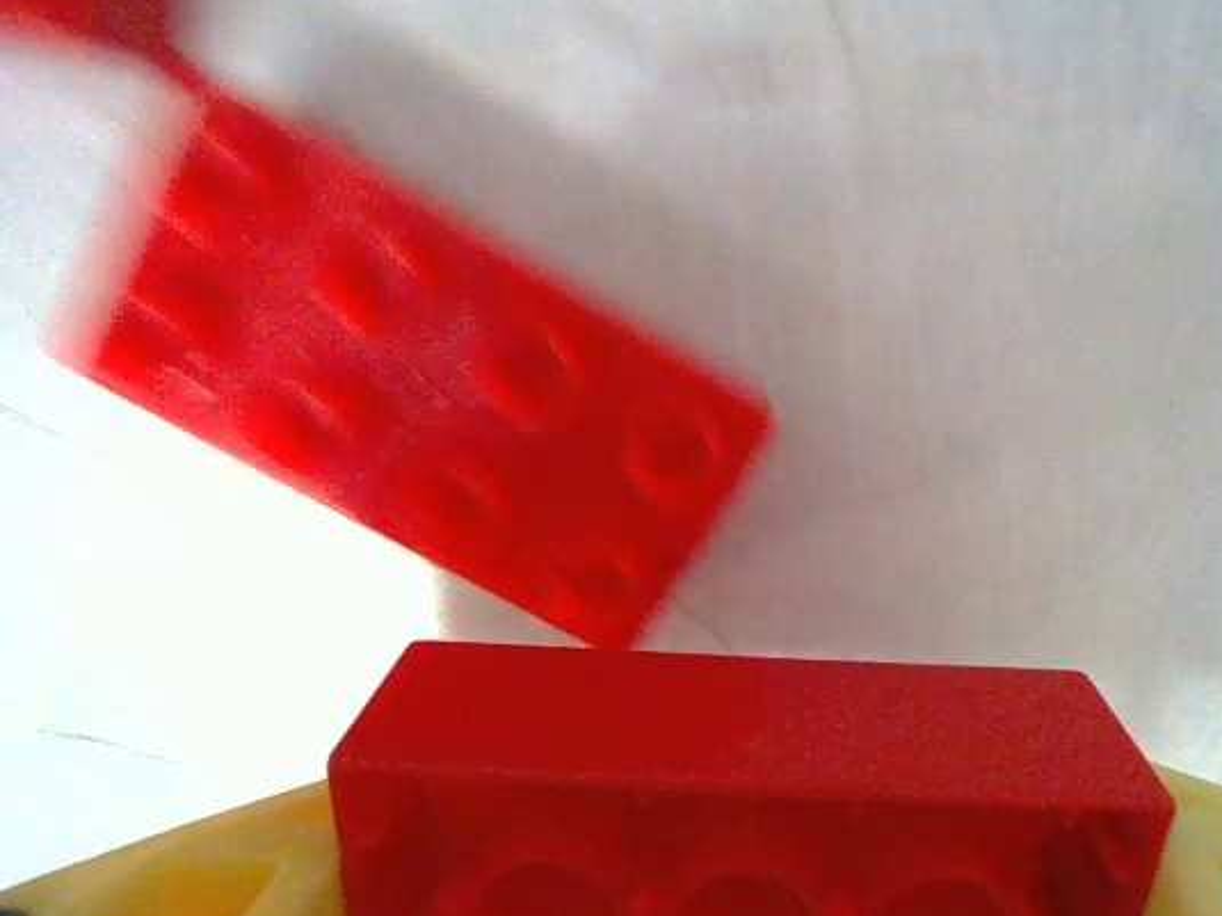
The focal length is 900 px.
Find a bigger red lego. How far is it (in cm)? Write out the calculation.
Location: (626, 834)
Opposite edges: (339, 830), (1166, 830)
Span in pixels = 1166 − 339 = 827 px
Actual span ≈ 6.3 cm
Distance = focal length × actual span / span in pixels = 900 × 6.3 / 827 = 6.9 cm
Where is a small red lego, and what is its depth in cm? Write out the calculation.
Location: (307, 318)
Opposite edges: (152, 231), (709, 526)
Span in pixels = √((709 − 152)² + (526 − 231)²) = 630 px
Actual span ≈ 5.9 cm
Distance = focal length × actual span / span in pixels = 900 × 5.9 / 630 = 8.4 cm
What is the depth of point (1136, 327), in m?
0.11
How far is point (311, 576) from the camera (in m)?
0.11
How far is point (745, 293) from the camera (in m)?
0.10
